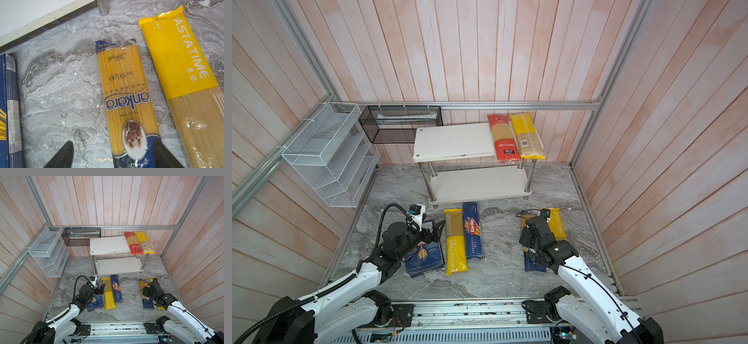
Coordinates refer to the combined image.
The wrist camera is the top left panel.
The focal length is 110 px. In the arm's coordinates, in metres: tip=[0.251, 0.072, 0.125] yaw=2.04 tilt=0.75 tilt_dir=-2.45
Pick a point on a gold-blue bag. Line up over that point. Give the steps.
Gold-blue bag: at (125, 98)
Going straight down, the gripper lands at: (121, 131)
Gap right in the picture ~ 0.009 m
Gap up in the picture ~ 0.050 m
Picture right, in the arm's axes = (cos(yaw), sin(yaw)) = (cos(2.04), sin(2.04)) = (-0.452, 0.892)
Picture up, in the arm's axes = (-sin(yaw), cos(yaw)) = (-0.892, -0.452)
Move = gap right * picture right + gap up * picture up = 0.009 * (-0.452, 0.892) + 0.050 * (-0.892, -0.452) = (-0.049, -0.015) m
New position = tip + move = (0.251, 0.072) + (-0.049, -0.015) = (0.202, 0.057) m
Length of the move = sqrt((-0.049)**2 + (-0.015)**2) = 0.051 m
Already lined up (within 0.02 m)? 0.051 >= 0.02, so no
